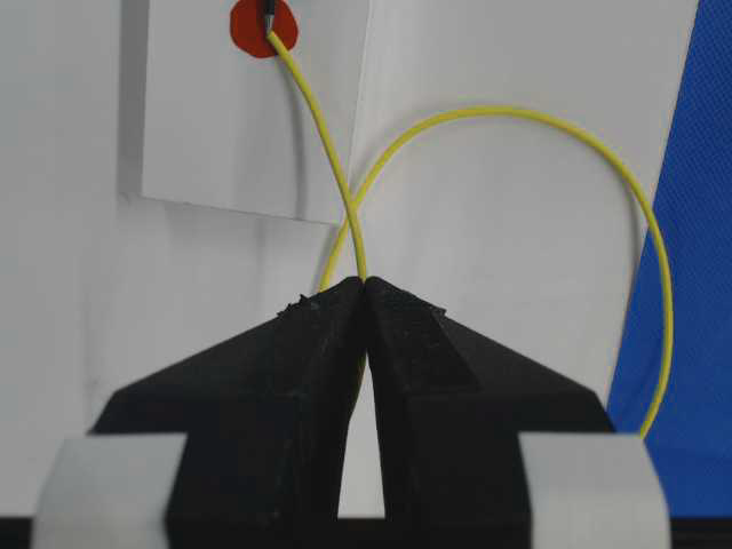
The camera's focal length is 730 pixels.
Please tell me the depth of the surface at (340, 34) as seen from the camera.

18.3 cm

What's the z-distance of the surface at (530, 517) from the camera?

6.2 cm

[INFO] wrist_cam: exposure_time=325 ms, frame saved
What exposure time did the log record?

The log recorded an exposure time of 325 ms.

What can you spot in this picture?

Yellow cable, black gripper jaws, white panels, red spot, blue textured surface

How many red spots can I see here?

There is one red spot.

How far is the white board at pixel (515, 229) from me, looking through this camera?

22.0 cm

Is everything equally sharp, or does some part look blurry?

No, the pale blocks near the bottom corners look blurry, while the middle of the picture is sharper.

